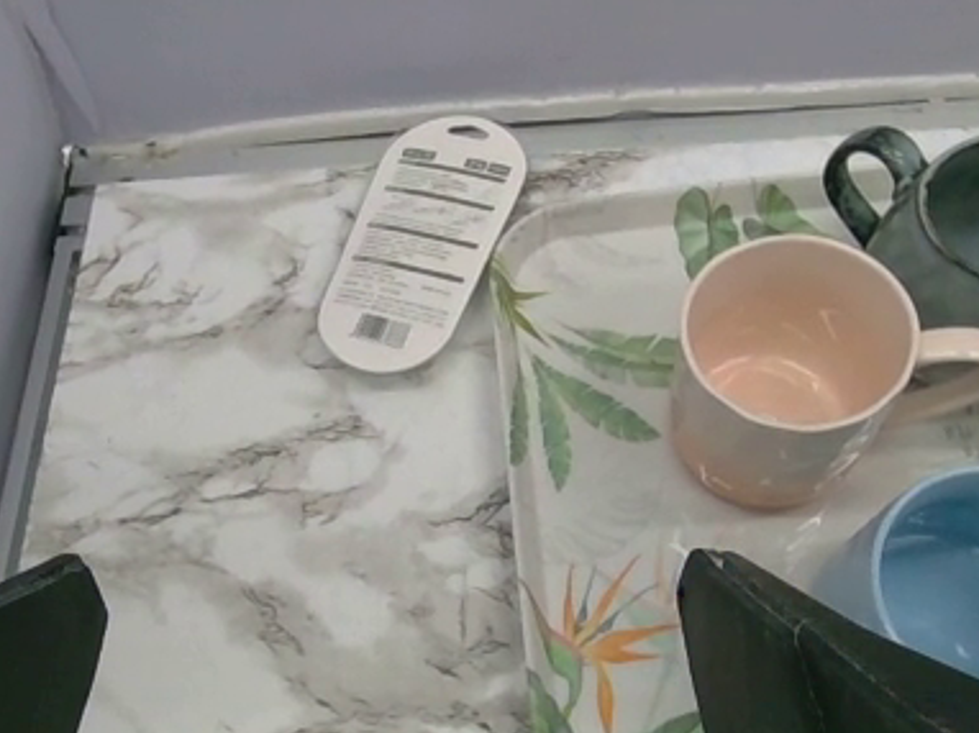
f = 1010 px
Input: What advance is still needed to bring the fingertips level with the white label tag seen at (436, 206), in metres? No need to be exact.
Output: 0.35m.
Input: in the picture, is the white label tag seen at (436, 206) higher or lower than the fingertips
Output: Higher.
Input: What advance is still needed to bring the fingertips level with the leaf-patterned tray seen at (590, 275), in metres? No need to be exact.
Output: 0.31m.
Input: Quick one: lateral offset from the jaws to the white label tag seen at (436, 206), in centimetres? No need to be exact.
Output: Right 1cm.
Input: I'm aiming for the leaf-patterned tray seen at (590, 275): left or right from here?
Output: Right.
